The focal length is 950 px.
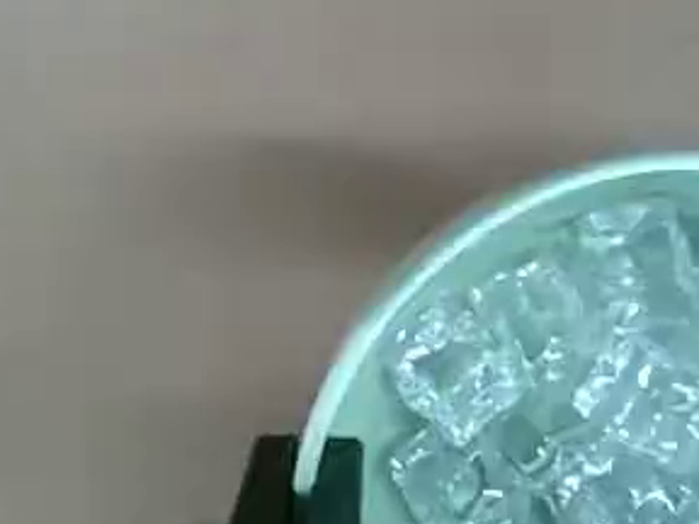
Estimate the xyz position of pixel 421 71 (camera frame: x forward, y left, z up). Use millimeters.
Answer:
(231, -18, 48)

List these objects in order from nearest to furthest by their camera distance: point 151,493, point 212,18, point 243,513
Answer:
point 243,513 → point 212,18 → point 151,493

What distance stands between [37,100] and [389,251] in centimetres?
9.5

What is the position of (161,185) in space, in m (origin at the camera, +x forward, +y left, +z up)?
(0.235, 0.047, 0.019)

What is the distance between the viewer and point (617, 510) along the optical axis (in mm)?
188

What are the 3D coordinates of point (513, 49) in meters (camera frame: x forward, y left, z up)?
(0.231, -0.041, 0.053)

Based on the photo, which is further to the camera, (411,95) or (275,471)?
(411,95)

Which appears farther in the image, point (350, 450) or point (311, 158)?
point (311, 158)

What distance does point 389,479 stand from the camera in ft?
0.594

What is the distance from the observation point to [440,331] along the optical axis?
178mm

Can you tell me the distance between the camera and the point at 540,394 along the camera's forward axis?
0.185 meters

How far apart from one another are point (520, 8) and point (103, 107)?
0.106 meters

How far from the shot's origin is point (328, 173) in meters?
0.235

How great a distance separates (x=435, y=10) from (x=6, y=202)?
0.117 meters

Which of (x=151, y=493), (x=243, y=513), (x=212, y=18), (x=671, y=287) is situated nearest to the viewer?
(x=243, y=513)

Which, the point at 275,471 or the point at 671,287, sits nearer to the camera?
the point at 275,471

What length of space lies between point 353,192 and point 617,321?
0.080 meters

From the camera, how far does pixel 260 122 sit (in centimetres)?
23.3

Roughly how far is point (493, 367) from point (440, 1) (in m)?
0.096

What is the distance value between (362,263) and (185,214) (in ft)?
0.151

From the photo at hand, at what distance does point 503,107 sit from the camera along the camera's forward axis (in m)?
0.234

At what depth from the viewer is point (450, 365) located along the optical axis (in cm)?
18.0

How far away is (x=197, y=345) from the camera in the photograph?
0.243 meters
